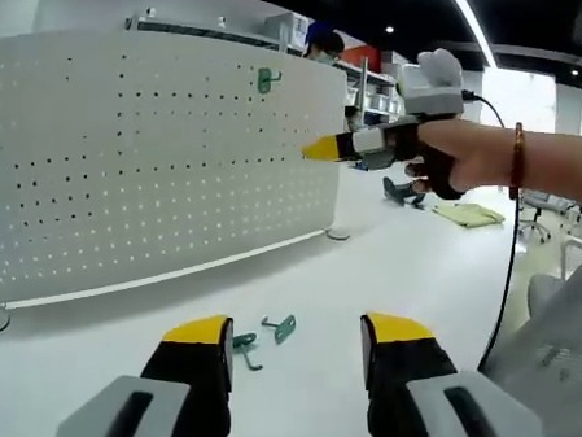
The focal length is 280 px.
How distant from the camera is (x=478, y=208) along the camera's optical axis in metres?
0.816

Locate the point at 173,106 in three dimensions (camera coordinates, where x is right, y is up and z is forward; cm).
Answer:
(-16.5, 15.1, 33.2)

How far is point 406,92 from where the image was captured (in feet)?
0.780

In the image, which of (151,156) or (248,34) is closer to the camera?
(151,156)

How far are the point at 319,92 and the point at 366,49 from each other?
4.550 metres

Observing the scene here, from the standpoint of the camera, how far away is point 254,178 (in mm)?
465

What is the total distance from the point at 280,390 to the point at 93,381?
20.2 cm

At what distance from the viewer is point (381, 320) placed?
99 mm

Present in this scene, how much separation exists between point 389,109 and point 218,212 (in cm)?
435.9

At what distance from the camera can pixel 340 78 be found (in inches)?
20.71

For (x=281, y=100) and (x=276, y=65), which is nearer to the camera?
(x=276, y=65)

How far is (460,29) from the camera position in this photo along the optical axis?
3.096 meters

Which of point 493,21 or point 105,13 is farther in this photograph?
point 493,21

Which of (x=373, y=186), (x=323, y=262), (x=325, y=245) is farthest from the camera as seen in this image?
(x=373, y=186)

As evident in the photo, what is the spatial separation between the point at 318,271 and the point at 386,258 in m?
0.155

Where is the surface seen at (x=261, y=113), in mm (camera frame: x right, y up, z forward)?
(-50, 173, 430)

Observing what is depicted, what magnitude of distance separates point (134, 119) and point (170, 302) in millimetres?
257

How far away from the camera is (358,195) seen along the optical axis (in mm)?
980

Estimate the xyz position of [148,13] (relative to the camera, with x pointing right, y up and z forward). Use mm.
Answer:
(-1135, 1561, 1478)

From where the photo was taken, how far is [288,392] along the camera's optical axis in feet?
0.790

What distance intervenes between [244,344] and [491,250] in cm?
61.0

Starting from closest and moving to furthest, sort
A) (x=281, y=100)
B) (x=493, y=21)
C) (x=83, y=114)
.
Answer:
(x=83, y=114) → (x=281, y=100) → (x=493, y=21)

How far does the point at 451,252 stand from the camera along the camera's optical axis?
54.9 cm
